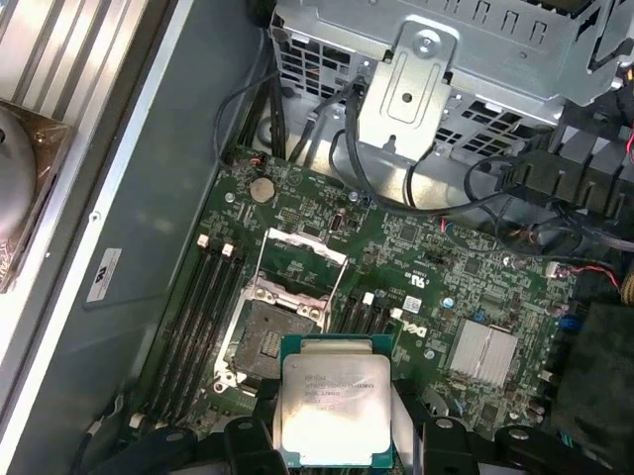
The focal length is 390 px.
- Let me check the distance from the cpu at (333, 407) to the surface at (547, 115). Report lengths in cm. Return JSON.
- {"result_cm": 21.9}
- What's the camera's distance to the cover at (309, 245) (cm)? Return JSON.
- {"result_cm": 31.9}
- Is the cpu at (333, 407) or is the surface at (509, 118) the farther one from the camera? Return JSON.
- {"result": "surface at (509, 118)"}
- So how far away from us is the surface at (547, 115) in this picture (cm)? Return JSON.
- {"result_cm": 24.4}
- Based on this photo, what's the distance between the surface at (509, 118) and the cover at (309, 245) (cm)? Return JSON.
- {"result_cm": 16.9}
